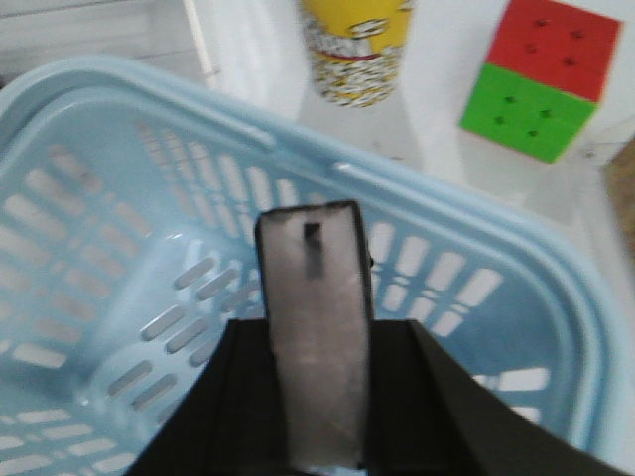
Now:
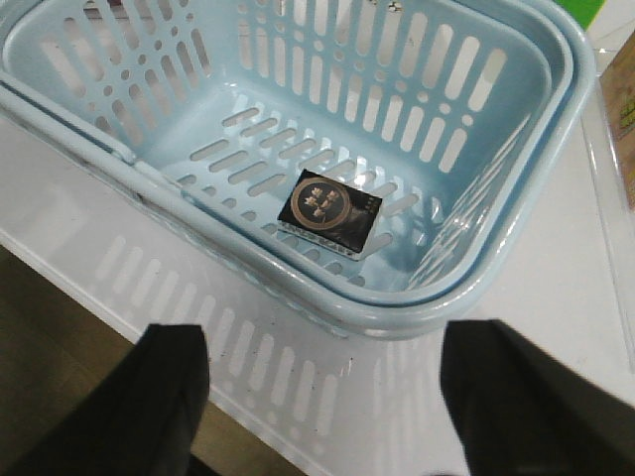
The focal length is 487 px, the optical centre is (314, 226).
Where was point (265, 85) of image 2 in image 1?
[218, 234]
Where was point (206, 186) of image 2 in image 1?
[165, 375]
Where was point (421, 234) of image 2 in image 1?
hidden
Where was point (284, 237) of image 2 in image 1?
hidden
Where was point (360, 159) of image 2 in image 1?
hidden
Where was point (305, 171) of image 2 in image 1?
hidden
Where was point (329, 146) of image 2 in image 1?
hidden
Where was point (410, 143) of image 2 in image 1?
[394, 305]
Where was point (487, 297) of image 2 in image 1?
out of view
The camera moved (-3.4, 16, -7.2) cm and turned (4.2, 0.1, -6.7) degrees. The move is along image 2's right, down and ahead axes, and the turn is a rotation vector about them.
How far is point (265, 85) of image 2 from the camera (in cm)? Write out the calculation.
Same point in image 1: (218, 234)
Lens distortion: small
With the camera's turn undone = (218, 234) rotated by (-4.2, -0.1, 6.7) degrees = (214, 258)
Shift in y = 258 - 85 = 173 px
Pixels from centre = 258 - 226 = 32 px
Depth = (focal length * move down - pixels from centre * move ahead) / shift = (487 * 16 - 32 * (-7.2)) / 173 = (7792 - (-230.4)) / 173 = 8022.4 / 173 = 46.4 cm
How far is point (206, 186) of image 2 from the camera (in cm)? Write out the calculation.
Same point in image 1: (165, 375)
Lens distortion: small
With the camera's turn undone = (165, 375) rotated by (-4.2, -0.1, 6.7) degrees = (142, 396)
Shift in y = 396 - 186 = 210 px
Pixels from centre = 396 - 226 = 170 px
Depth = (focal length * move down - pixels from centre * move ahead) / shift = (487 * 16 - 170 * (-7.2)) / 210 = (7792 - (-1224)) / 210 = 9016 / 210 = 42.9 cm
